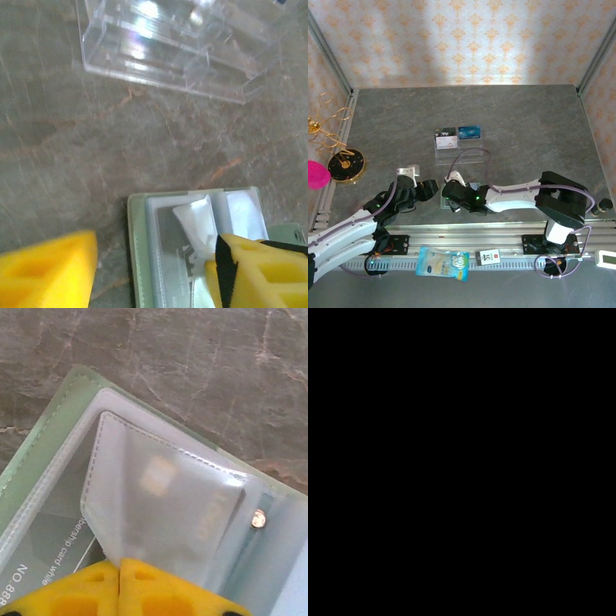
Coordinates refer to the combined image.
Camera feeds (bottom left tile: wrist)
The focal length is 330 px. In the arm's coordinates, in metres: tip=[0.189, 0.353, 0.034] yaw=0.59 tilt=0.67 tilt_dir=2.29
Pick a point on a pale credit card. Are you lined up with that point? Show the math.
Pale credit card: at (180, 499)
Spot straight below the gripper: (127, 568)
Offset right in the picture ≈ 0.019 m
Offset up in the picture ≈ 0.022 m
Picture right, in the arm's axes = (cos(yaw), sin(yaw)) = (cos(0.59), sin(0.59)) = (0.831, 0.556)
Picture up, in the arm's axes = (-sin(yaw), cos(yaw)) = (-0.556, 0.831)
Move = offset right × picture right + offset up × picture up = 0.019 × (0.831, 0.556) + 0.022 × (-0.556, 0.831) = (0.004, 0.029) m
Goal = tip + move = (0.189, 0.353) + (0.004, 0.029) = (0.193, 0.382) m
Length of the move = √(0.004² + 0.029²) = 0.029 m
Lined up (within 0.02 m)? 0.029 ≥ 0.02, so no
